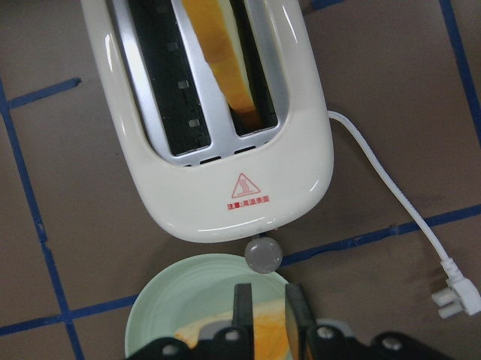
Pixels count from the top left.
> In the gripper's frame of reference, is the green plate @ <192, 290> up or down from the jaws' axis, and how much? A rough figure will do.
Down: 0.08 m.
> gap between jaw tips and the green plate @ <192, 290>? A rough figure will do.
0.22 m.
